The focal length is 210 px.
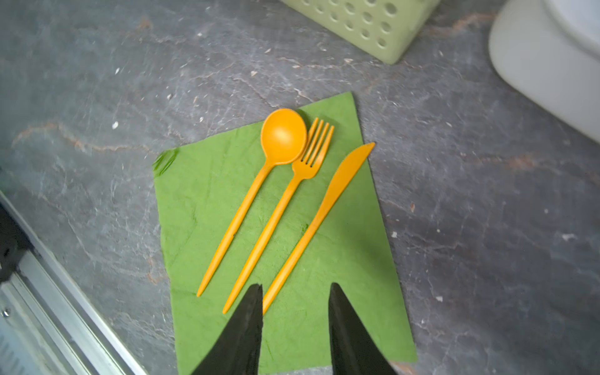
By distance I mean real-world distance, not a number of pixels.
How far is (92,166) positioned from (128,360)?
0.632 ft

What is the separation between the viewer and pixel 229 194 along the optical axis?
7.67 inches

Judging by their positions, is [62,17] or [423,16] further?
[62,17]

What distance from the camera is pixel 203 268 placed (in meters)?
0.194

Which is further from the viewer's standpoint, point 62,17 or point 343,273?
point 62,17

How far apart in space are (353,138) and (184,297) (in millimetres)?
204

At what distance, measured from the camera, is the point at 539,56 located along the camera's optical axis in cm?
12.5

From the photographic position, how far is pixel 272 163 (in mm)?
186

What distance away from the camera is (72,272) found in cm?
22.8

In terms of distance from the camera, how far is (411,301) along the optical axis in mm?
163

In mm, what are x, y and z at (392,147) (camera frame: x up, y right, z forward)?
(25, 82, 174)

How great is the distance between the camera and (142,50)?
9.29 inches

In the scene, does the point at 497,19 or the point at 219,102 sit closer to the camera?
the point at 497,19

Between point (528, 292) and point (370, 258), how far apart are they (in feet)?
0.359

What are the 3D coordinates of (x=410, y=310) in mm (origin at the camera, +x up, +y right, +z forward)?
(-95, 90, 163)

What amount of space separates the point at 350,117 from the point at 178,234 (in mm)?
186

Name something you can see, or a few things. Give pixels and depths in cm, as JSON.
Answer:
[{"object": "knife", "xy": [341, 181], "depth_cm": 17.5}, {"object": "fork", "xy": [312, 152], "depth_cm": 18.3}, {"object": "round-bowled spoon", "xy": [283, 136], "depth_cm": 17.9}]

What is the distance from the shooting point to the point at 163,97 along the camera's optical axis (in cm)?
22.4
